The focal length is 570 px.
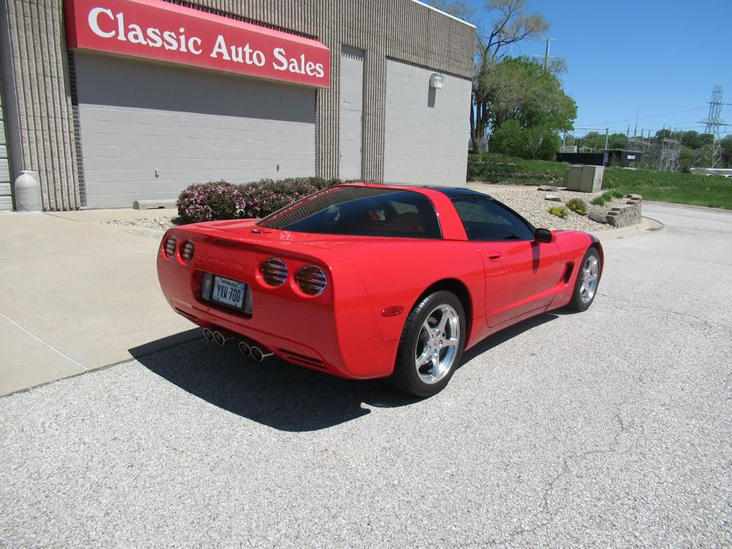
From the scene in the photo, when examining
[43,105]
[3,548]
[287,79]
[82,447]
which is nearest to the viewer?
[3,548]

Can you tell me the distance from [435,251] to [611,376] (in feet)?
5.75

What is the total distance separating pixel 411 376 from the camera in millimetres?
3486

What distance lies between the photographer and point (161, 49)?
11.6 m

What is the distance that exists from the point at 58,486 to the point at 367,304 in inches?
68.2

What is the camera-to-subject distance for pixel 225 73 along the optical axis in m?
13.1

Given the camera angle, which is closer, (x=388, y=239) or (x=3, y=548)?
(x=3, y=548)

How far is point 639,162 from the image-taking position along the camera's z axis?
61438mm

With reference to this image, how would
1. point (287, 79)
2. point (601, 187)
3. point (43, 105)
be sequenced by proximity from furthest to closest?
point (601, 187) > point (287, 79) > point (43, 105)

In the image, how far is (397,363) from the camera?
3436 millimetres

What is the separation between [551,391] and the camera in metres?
3.93

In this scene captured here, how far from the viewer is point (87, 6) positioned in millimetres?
10547

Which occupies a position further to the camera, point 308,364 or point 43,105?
point 43,105

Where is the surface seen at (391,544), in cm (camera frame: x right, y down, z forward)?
(10, 112, 235)

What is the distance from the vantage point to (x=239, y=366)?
419cm

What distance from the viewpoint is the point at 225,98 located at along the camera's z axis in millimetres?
13469

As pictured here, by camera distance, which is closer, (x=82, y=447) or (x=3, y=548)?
(x=3, y=548)

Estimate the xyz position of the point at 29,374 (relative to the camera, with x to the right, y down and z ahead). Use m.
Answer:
(-2.27, 0.68, 3.84)

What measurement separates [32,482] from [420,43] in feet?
62.7

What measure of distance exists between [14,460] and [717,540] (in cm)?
332

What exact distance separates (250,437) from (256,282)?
874mm

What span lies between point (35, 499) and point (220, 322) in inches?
53.7

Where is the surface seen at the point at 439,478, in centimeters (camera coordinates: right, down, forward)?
(37, 102, 284)
